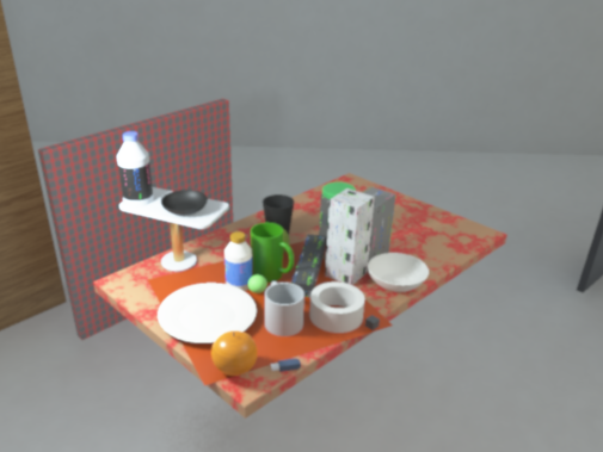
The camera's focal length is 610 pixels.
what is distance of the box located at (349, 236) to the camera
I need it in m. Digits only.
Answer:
1.30
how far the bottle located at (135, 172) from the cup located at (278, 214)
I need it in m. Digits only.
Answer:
0.36
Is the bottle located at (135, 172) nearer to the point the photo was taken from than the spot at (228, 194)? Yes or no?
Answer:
Yes.
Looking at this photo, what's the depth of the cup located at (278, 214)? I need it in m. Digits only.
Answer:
1.47
